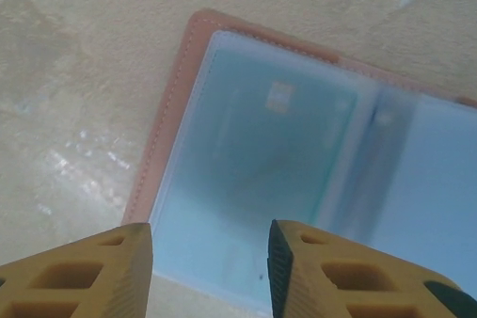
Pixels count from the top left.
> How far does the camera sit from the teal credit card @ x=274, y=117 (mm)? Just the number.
137
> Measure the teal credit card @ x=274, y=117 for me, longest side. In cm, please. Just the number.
9.7
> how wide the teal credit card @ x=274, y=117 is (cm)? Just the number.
6.5
